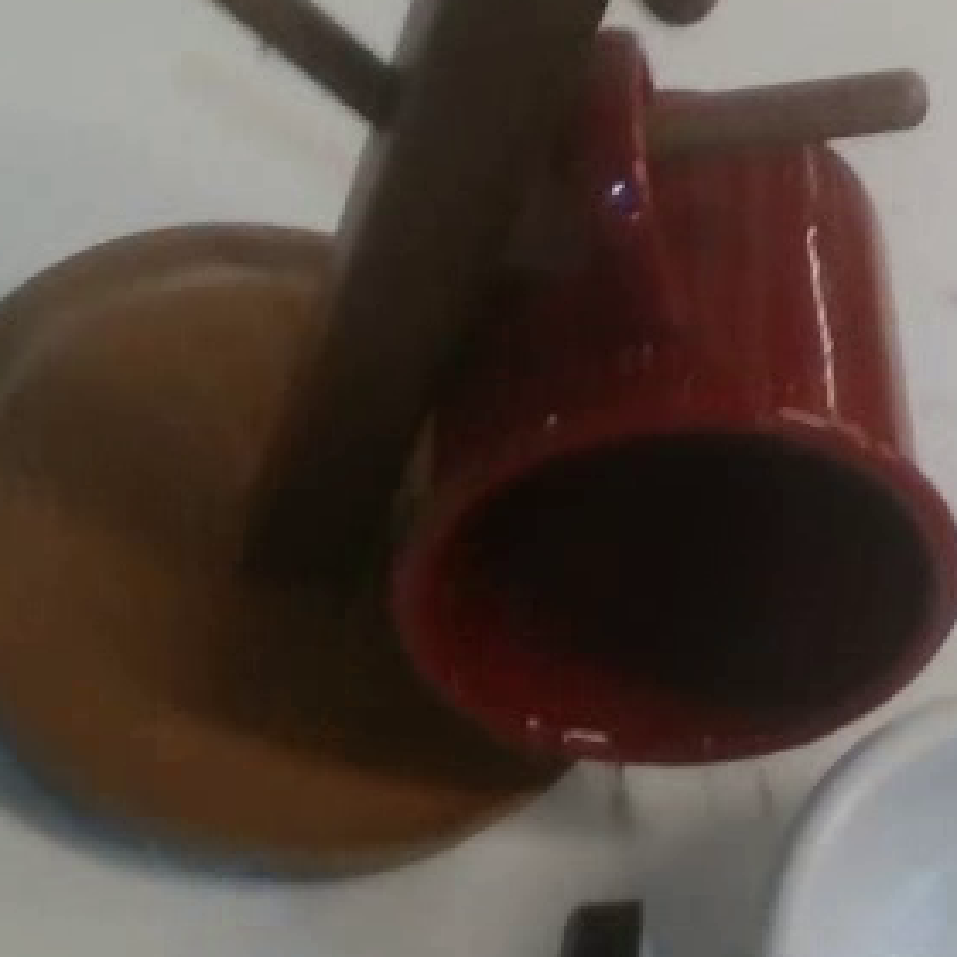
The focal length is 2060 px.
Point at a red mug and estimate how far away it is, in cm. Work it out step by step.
Pixel: (678, 555)
Opposite edges: (586, 758), (848, 168)
Size in the image = sqrt((848 - 586)**2 + (758 - 168)**2) = 646 px
Physical size ~ 12.1 cm
Distance from the camera = focal length * physical size / size in the image = 2060 * 12.1 / 646 = 38.6 cm
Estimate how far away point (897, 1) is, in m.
0.61
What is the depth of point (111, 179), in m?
0.47
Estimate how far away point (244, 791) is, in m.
0.39
